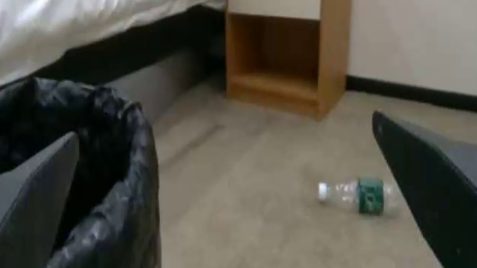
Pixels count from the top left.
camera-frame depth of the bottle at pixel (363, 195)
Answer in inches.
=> Somewhere near 33.9 in.
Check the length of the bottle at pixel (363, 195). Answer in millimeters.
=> About 204 mm.
